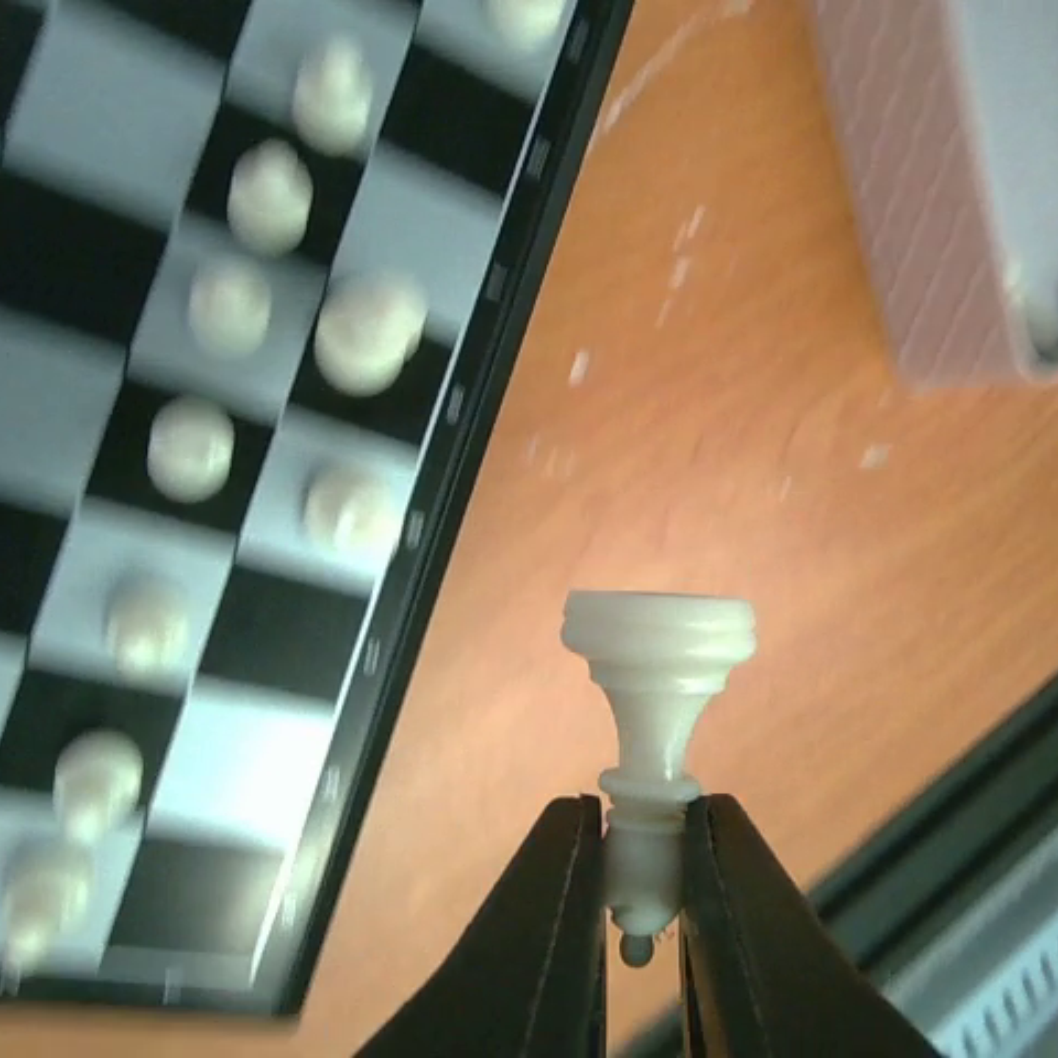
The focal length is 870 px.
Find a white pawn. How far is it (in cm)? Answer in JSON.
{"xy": [272, 186], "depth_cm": 17.8}
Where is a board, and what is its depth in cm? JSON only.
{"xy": [95, 120], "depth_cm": 17.1}
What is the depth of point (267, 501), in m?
0.191
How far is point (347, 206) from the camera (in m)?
0.192
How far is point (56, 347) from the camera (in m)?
0.172
